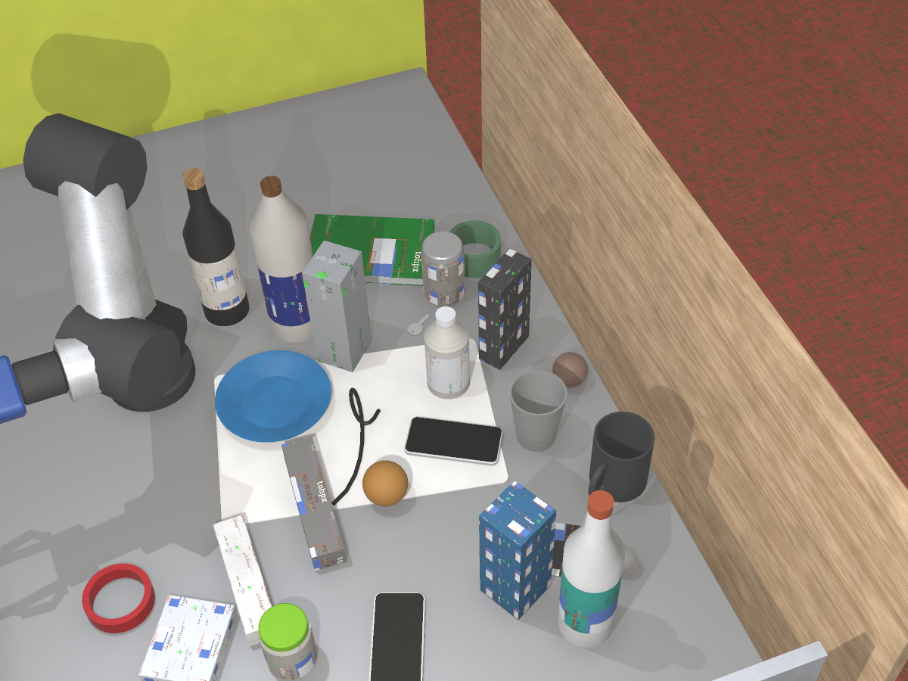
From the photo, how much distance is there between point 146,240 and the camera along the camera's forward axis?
2.125m

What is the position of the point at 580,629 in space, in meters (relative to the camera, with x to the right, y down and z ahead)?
(0.166, 0.379, 1.567)

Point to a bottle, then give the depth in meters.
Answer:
(447, 356), 1.795 meters

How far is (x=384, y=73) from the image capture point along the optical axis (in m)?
2.413

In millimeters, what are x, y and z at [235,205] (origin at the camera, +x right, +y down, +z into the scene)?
(-398, -246, 2180)

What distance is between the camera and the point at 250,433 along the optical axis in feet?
5.980

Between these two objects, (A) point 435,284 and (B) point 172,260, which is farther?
(B) point 172,260

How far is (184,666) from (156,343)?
43.0 centimetres

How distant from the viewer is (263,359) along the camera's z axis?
1.916m

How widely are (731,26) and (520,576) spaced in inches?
101.80

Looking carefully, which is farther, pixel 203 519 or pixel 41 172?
pixel 203 519

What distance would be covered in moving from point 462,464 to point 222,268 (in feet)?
1.616

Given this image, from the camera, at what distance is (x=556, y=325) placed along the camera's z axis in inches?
77.68

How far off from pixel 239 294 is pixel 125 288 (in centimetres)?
44.5

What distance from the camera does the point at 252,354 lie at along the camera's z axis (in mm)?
1949

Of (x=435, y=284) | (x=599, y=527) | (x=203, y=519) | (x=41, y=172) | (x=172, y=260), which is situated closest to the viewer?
(x=599, y=527)

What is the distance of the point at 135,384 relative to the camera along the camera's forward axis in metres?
1.479

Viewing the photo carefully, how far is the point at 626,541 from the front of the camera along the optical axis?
1706 mm
